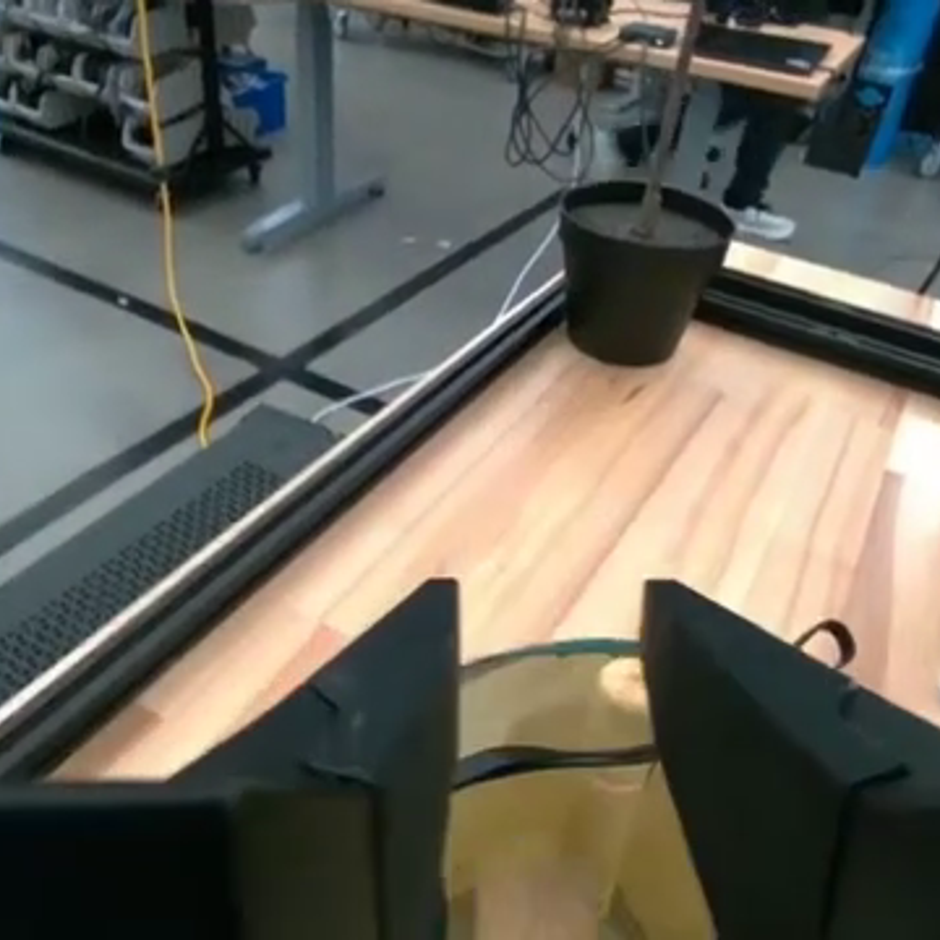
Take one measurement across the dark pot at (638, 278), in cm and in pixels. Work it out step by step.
Physical size ≈ 10.1 cm
Opposite edges: (565, 272), (716, 272)
Size in the image = 716 − 565 = 151 px
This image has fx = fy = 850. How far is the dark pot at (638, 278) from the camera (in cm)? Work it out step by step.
Depth = focal length × physical size ÷ size in the image = 850 × 10.1 ÷ 151 = 56.9 cm
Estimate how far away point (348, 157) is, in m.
3.334
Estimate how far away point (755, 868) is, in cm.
7.3
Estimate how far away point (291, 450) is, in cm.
75.2
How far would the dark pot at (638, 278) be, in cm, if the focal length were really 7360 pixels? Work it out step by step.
Depth = focal length × physical size ÷ size in the image = 7360 × 10.1 ÷ 151 = 492.3 cm
